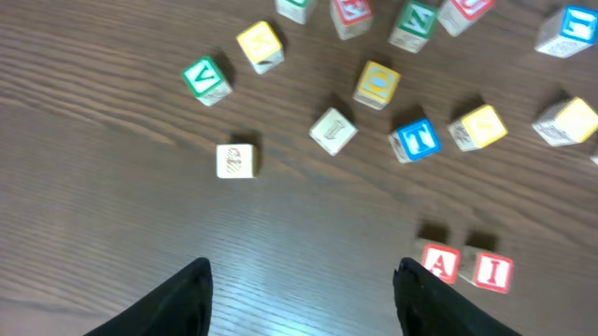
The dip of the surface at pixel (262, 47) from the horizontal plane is 3°.
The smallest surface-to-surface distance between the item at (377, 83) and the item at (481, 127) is 0.063 m.
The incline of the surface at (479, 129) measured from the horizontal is 4°.
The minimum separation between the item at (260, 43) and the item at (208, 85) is 0.027 m.
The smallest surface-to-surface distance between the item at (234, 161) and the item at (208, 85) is 0.043 m.
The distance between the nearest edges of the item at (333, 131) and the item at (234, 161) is 0.051 m.
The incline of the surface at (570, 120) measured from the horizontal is 3°.
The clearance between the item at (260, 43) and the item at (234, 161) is 0.071 m.
